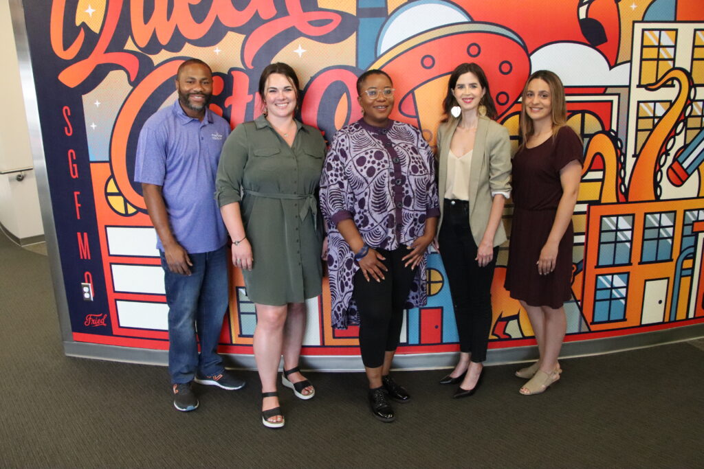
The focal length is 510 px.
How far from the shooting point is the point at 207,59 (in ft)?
9.09

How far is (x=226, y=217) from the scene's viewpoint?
2340 millimetres

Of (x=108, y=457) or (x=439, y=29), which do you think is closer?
(x=108, y=457)

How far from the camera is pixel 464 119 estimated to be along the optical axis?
2.55m

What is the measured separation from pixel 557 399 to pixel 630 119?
64.9 inches

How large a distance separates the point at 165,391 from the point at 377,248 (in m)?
1.51

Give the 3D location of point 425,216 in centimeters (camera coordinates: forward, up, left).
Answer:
(246, 9, -36)

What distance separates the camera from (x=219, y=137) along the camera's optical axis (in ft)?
8.51

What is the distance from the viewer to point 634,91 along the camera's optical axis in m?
2.91

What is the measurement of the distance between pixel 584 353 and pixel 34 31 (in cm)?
377

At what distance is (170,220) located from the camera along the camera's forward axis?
2.56 meters

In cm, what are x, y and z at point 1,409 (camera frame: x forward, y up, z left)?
(268, -93, 186)

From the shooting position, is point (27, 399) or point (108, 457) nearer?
point (108, 457)

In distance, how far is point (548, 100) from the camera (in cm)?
247

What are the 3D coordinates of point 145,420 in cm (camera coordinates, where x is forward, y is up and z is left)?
(256, -94, 105)

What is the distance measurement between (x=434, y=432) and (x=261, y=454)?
2.65 ft

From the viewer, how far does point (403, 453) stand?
7.39 ft

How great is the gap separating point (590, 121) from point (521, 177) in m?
0.70

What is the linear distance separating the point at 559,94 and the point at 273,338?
1855 millimetres

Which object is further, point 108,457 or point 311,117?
point 311,117

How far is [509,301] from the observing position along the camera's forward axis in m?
3.03
